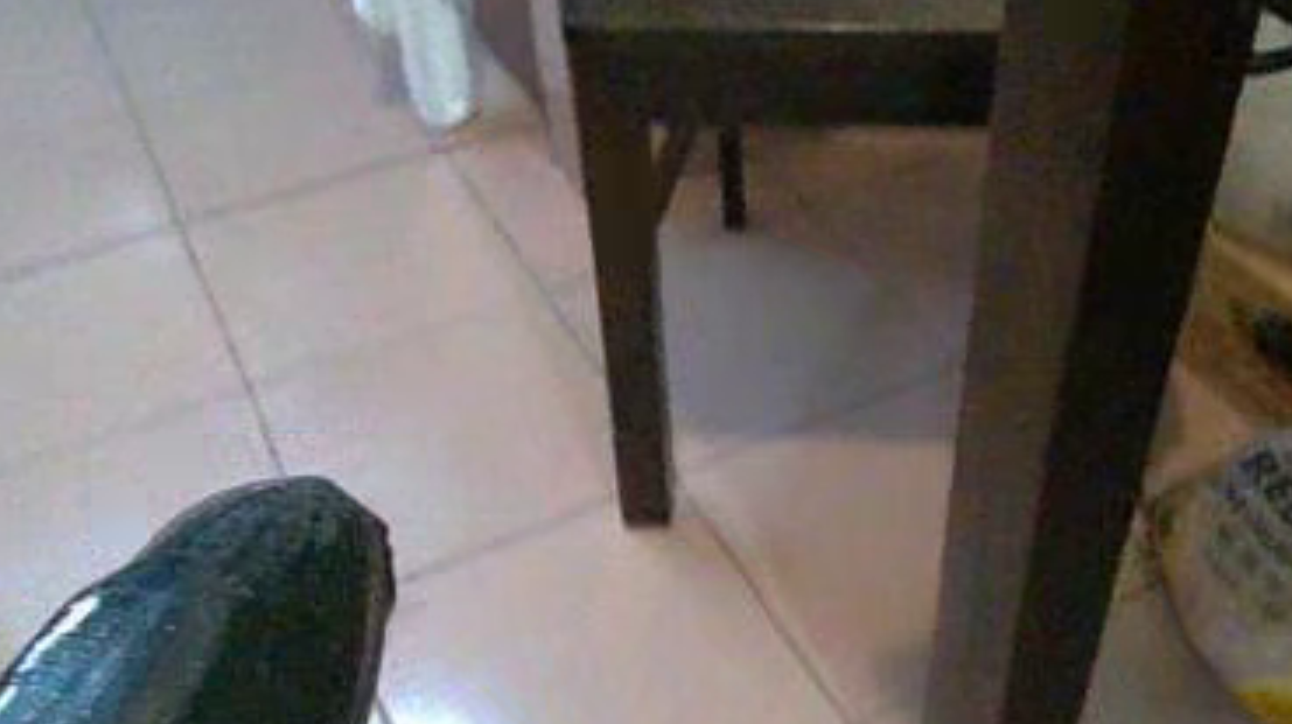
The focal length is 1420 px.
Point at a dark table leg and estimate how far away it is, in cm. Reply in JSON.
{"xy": [1125, 50], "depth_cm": 43.4}
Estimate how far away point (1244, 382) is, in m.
1.106
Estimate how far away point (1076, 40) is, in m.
0.449
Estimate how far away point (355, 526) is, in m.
0.095
